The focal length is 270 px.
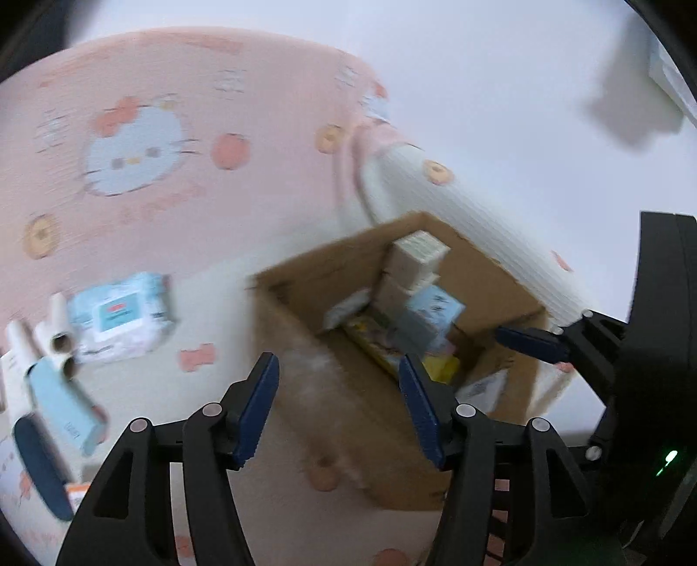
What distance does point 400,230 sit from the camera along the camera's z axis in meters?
0.369

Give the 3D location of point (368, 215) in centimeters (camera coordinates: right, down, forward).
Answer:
(4.9, -15.2, 52.9)

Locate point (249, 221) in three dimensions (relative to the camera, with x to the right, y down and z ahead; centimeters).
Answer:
(-17.8, -12.9, 46.9)

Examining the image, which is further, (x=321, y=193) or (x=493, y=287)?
(x=321, y=193)

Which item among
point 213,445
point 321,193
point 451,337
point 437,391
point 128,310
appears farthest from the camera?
point 321,193

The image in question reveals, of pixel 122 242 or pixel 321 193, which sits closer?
pixel 122 242

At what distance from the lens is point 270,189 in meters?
0.475

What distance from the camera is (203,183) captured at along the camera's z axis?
0.383m

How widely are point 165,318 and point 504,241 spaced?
0.528m

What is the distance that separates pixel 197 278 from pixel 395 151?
0.432 metres

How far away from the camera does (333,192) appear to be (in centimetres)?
55.0

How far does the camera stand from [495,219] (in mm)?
379

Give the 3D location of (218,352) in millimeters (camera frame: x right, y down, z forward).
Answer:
(-180, 88, 348)

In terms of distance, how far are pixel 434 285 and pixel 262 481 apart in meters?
0.373

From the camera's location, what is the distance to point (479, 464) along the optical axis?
2.08 inches

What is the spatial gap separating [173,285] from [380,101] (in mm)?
579

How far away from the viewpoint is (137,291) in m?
0.306

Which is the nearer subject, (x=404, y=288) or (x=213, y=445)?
(x=213, y=445)

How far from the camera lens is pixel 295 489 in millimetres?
254

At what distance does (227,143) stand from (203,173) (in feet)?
0.221

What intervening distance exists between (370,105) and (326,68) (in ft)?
0.432

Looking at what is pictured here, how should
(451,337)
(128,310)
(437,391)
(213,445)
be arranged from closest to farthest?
(213,445)
(437,391)
(128,310)
(451,337)

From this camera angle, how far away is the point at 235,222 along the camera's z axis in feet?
1.479
